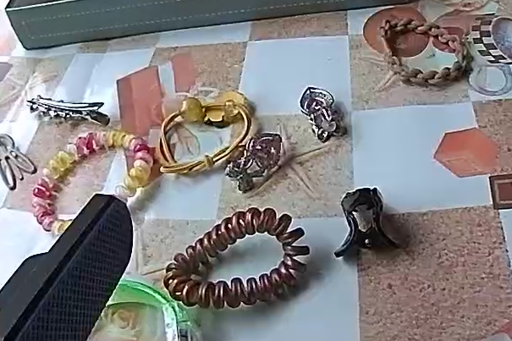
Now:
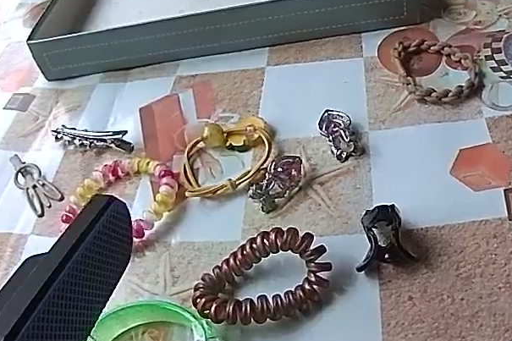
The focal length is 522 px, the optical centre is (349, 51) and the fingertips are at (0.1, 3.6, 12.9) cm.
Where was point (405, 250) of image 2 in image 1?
[385, 235]
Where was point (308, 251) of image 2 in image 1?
[285, 234]
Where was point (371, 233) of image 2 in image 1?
[351, 216]
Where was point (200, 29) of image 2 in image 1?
[182, 0]
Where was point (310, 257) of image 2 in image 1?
[287, 240]
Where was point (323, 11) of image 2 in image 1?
out of view
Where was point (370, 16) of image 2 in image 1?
out of view
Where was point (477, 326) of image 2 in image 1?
[458, 317]
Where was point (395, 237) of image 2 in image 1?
[376, 222]
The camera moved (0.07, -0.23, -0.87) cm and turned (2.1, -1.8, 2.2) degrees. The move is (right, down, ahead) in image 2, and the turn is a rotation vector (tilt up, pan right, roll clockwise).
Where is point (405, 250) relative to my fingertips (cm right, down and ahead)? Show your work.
In image 1: (385, 235)
Lens distortion: too large to triangulate
Estimated depth: about 21.3 cm
Right of the camera: about 2.4 cm
Down from the camera: about 8.6 cm
From the fingertips = (right, down, depth) - fingertips = (2.4, 8.6, 21.3) - (0.1, 3.6, 12.9) = (2.3, 5.0, 8.4) cm
If I closed now, would that point be between the fingertips? no
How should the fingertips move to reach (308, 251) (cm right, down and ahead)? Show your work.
In image 1: (285, 234)
Lens distortion: too large to triangulate
Estimated depth: about 20.4 cm
Right of the camera: about -1.7 cm
Down from the camera: about 8.3 cm
From the fingertips = (right, down, depth) - fingertips = (-1.7, 8.3, 20.4) - (0.1, 3.6, 12.9) = (-1.8, 4.7, 7.5) cm
If I closed now, would that point be between the fingertips? no
